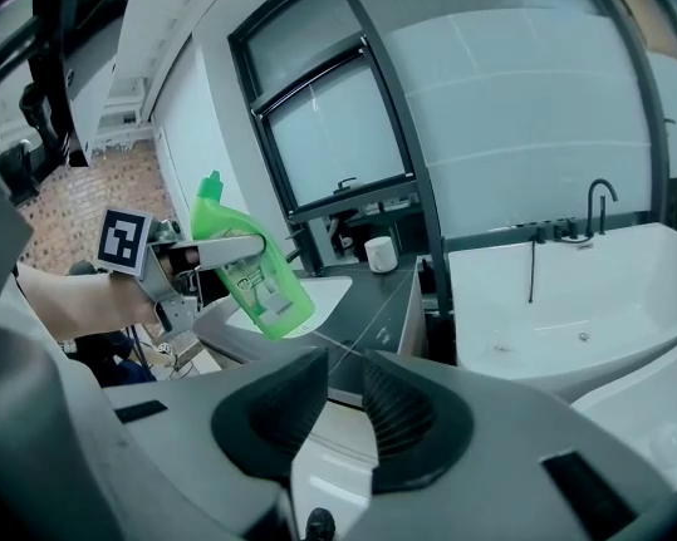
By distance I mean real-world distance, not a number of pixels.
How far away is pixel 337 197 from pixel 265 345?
3.051 feet

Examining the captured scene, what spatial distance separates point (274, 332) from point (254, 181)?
46.09 inches

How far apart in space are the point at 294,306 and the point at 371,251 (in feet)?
1.13

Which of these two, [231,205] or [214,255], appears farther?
[231,205]

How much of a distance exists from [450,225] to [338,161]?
750 mm

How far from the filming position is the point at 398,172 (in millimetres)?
908

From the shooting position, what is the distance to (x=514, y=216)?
2.440ft

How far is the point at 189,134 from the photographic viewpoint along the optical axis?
1.02 m

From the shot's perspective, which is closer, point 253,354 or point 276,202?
point 253,354

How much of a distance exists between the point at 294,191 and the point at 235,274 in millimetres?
1207

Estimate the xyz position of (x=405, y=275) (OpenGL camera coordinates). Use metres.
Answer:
(0.183, -0.015, -0.504)

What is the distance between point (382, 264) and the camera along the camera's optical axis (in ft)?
1.76

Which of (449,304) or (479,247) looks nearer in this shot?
(479,247)

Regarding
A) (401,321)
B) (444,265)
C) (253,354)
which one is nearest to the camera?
(401,321)

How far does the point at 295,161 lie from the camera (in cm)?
114.4

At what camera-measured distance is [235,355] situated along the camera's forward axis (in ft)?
1.38

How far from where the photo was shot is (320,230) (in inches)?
62.60

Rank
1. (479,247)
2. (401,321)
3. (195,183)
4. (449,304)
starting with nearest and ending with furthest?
(401,321) < (479,247) < (449,304) < (195,183)

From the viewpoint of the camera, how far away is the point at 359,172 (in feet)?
3.29

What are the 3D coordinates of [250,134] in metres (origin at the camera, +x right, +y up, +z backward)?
(-0.612, 0.913, -1.051)

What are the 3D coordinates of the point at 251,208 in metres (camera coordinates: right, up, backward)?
(-0.540, 0.375, -1.086)

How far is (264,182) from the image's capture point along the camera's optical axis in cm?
116.6

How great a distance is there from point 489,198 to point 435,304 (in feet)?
2.42
